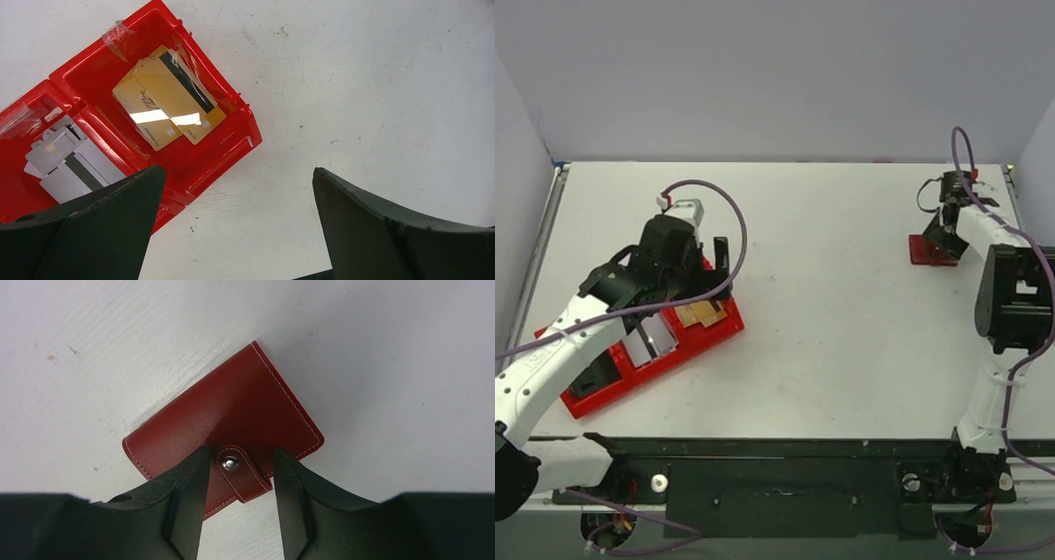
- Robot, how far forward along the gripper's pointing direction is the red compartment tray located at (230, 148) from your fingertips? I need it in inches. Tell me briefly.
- Around 3.9 in forward.
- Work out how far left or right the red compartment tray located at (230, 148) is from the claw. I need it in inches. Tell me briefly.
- Maybe 0.6 in left.
